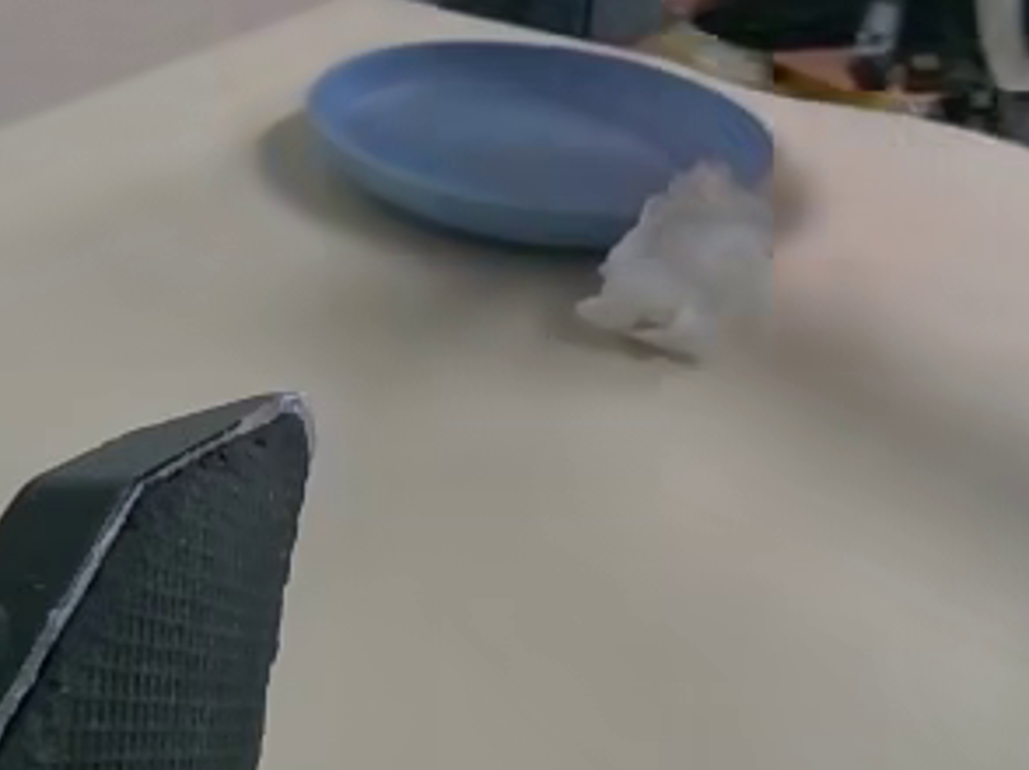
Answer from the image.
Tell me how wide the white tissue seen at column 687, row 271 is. 46 millimeters
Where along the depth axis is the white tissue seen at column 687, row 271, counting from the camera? 448 millimeters
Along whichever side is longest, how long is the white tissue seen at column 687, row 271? 65 millimeters
